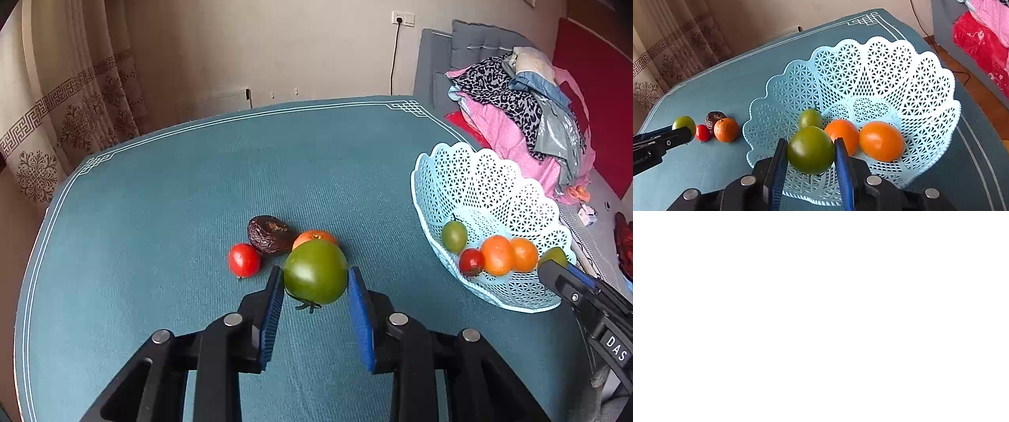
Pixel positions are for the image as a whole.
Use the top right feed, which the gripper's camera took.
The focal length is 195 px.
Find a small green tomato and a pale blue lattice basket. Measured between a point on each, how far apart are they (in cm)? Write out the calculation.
Small green tomato: at (811, 119), depth ≈ 21.9 cm
Pale blue lattice basket: at (917, 75), depth ≈ 20.0 cm
Gap in the image plane ≈ 13.3 cm
Depth gap = 21.9 - 20.0 = 1.9 cm
Distance = sqrt(gap in the image plane^2 + depth gap^2) = sqrt(13.3^2 + 1.9^2) = 13.4 cm
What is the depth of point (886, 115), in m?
0.21
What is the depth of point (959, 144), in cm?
15.4
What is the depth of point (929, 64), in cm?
18.2
